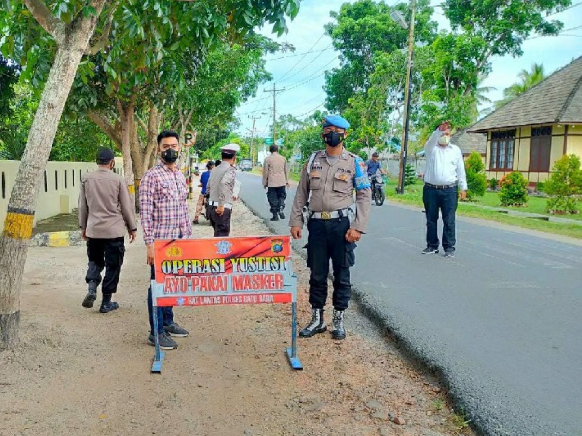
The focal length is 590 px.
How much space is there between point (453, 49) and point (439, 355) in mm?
28933

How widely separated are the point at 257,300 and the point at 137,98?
11386mm

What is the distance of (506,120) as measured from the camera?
98.7 ft

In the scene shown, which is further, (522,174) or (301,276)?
(522,174)

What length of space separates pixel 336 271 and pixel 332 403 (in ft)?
5.09

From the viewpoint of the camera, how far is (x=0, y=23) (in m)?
5.82

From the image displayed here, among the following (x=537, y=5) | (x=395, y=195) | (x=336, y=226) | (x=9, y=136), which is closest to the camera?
(x=336, y=226)

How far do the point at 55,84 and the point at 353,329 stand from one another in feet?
11.1

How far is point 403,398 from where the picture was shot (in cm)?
399

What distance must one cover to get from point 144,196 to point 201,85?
554 inches

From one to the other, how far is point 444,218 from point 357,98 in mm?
30431

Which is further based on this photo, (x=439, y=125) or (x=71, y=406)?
(x=439, y=125)

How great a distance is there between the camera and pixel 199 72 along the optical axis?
15.4 m

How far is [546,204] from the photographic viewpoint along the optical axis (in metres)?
20.7

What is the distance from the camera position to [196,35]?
6.24 meters

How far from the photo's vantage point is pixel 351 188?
5.11m

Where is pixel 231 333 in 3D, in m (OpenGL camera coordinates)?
(-0.55, -1.08, -5.49)

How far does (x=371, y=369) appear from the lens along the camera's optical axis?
454 cm

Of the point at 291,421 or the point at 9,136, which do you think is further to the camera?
the point at 9,136

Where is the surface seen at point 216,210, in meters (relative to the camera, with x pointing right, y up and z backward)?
(-1.06, 0.10, -8.31)

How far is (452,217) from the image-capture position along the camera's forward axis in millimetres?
9049

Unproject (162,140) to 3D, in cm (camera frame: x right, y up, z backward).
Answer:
(-112, 68, -512)

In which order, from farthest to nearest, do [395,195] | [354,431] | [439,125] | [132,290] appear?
[395,195] → [439,125] → [132,290] → [354,431]
